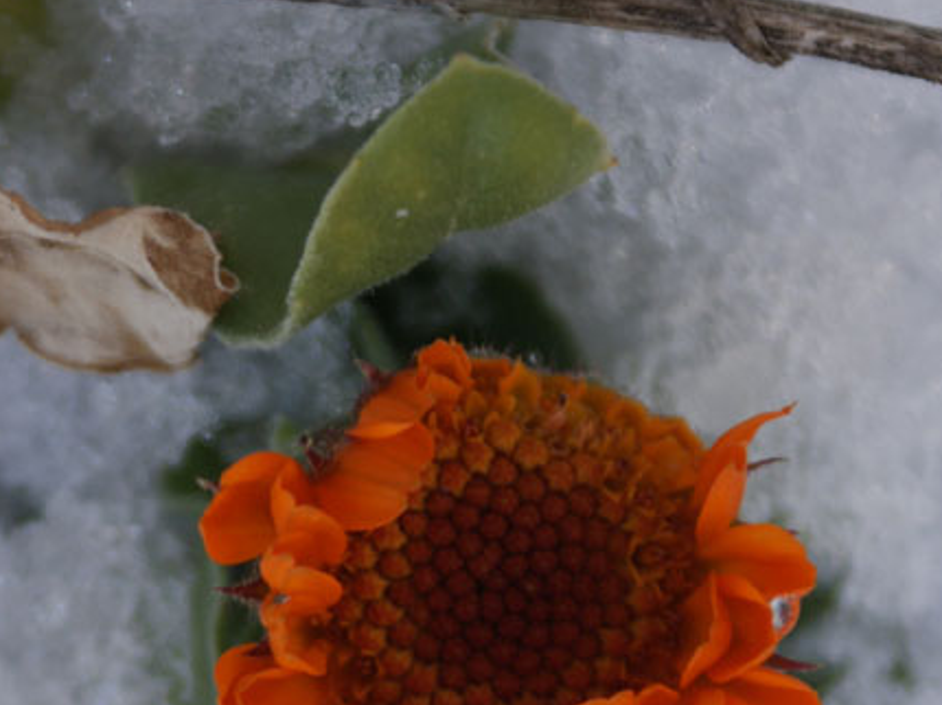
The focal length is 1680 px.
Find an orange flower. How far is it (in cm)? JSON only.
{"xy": [515, 618], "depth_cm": 10.7}
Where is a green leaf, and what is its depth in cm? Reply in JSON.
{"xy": [377, 195], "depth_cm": 10.2}
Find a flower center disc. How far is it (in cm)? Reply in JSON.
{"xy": [522, 568], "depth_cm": 10.7}
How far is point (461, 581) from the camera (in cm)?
10.7
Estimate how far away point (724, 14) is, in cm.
10.7
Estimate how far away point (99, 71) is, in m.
0.119
